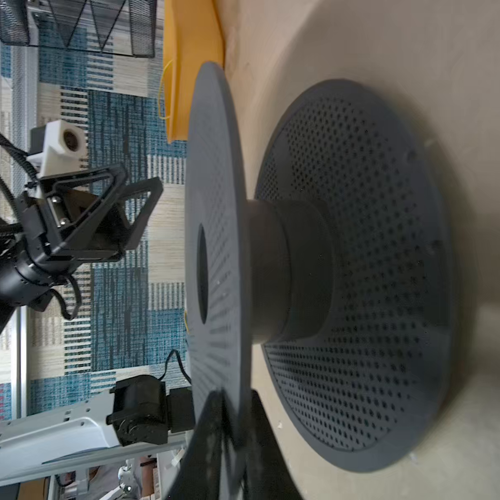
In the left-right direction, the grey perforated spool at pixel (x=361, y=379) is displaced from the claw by 60mm right.
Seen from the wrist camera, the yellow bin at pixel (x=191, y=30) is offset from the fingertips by 45mm left.
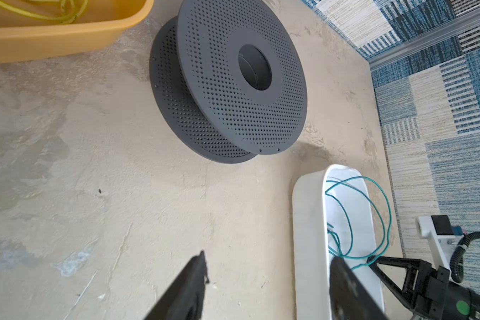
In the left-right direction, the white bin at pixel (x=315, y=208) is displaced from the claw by 69mm right.
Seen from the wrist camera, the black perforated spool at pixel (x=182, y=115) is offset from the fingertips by 95mm left.
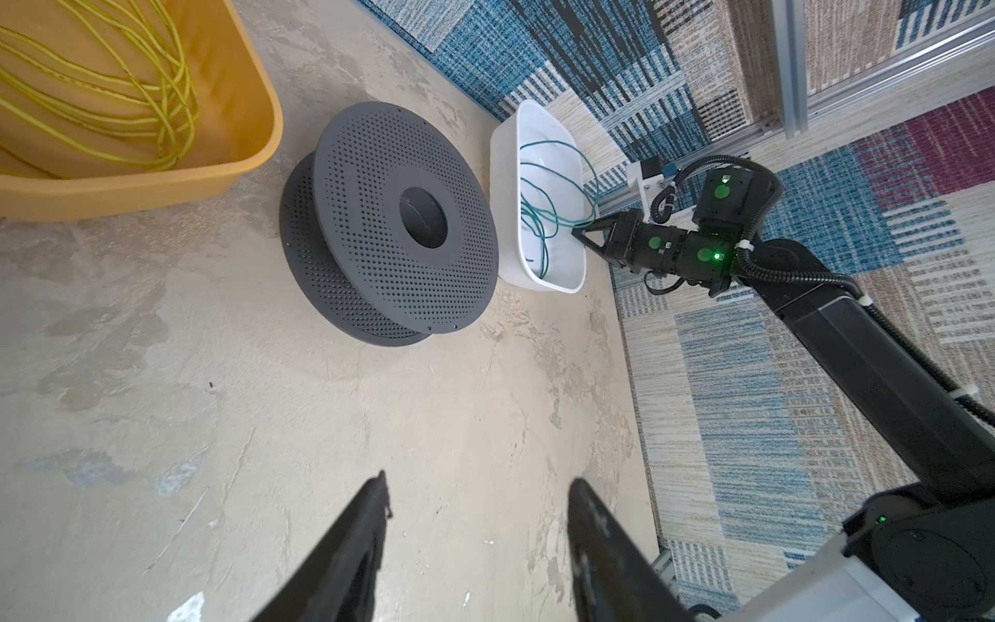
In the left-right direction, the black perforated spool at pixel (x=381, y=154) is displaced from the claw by 77mm left.
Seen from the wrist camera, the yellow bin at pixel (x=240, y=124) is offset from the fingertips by 170mm left.
